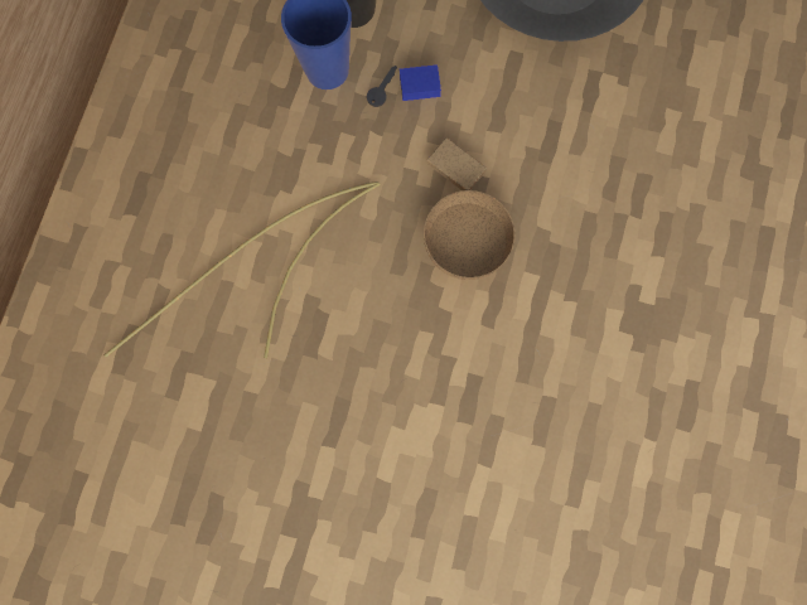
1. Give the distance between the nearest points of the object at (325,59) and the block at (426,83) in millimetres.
55
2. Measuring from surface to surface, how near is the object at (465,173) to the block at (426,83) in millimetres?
53
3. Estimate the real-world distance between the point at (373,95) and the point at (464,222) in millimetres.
175
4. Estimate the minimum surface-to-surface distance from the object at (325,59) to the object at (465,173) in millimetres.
129
